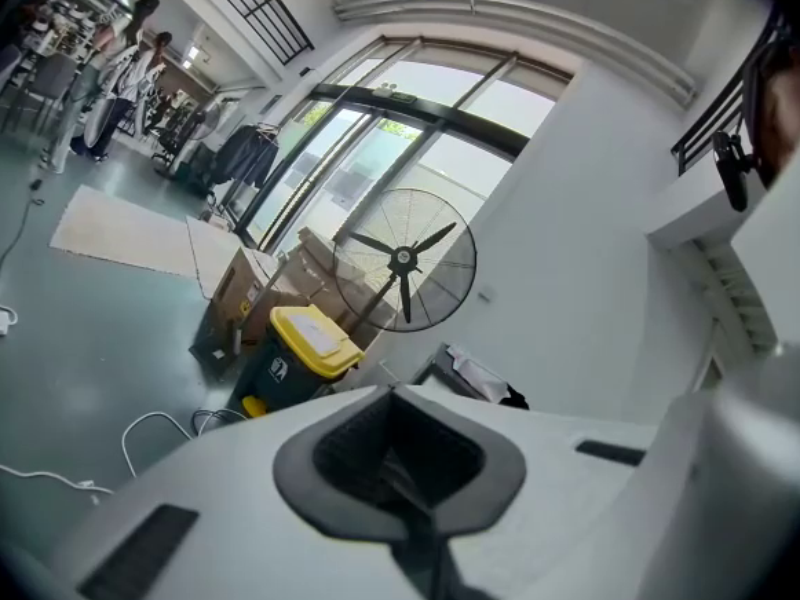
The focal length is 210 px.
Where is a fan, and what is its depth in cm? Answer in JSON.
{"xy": [402, 264], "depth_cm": 109.0}
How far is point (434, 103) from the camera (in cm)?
192.0
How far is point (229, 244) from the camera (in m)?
2.17
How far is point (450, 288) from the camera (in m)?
1.12
